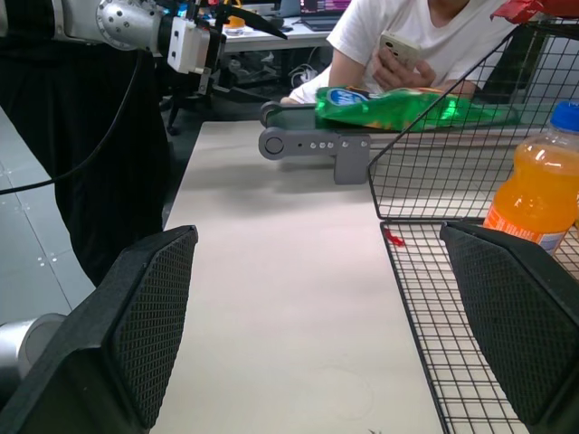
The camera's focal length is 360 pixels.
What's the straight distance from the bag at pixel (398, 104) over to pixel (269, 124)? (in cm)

16.1cm

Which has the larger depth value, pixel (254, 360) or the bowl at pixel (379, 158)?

No bowl in view, so I can't say.

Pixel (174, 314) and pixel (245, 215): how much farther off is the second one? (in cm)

34.5cm

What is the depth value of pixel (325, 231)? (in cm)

39.6cm

